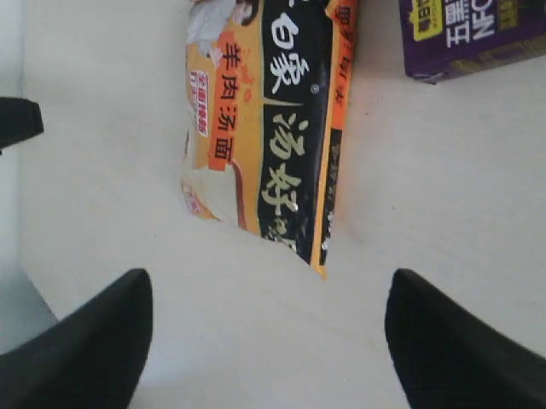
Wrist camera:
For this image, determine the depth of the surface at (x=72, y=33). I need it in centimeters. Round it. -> 61cm
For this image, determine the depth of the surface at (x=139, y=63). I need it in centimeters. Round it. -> 45cm
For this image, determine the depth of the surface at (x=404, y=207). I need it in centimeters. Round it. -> 22cm
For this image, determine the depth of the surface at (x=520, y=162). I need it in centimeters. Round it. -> 18cm
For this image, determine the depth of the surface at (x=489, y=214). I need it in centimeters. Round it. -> 19cm
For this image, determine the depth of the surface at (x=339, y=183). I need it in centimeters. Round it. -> 25cm
